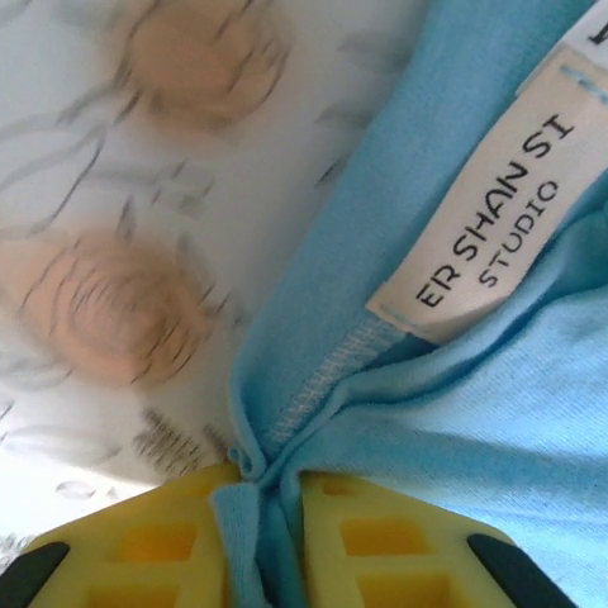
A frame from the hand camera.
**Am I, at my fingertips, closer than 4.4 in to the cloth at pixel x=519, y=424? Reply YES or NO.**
YES

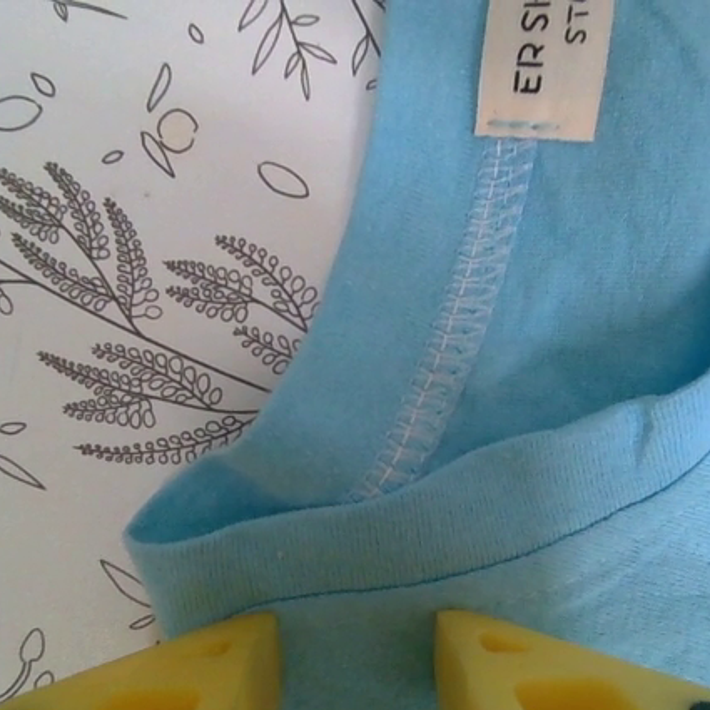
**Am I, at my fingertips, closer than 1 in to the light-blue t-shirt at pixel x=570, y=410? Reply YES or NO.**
NO

